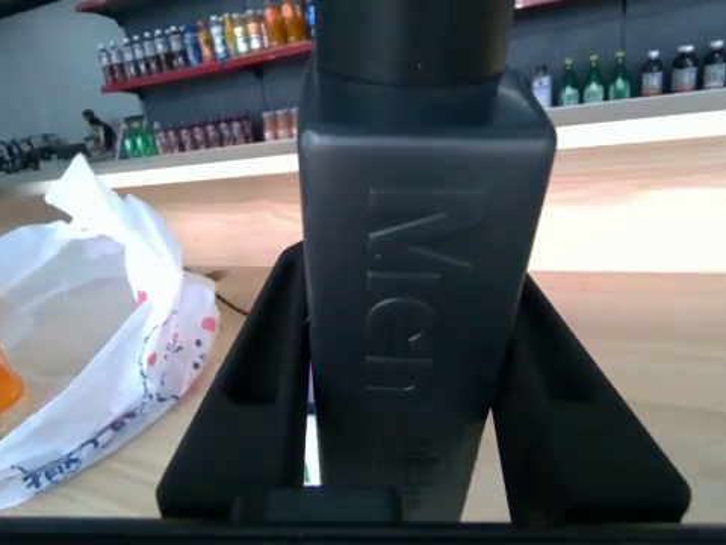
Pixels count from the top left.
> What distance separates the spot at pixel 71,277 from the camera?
54 cm.
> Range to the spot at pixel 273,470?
7 cm.
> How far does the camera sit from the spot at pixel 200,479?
7 cm.
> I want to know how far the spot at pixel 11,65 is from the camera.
407 cm.
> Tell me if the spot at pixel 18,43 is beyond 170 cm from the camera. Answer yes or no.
Yes.
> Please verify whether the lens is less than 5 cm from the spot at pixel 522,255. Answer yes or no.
No.
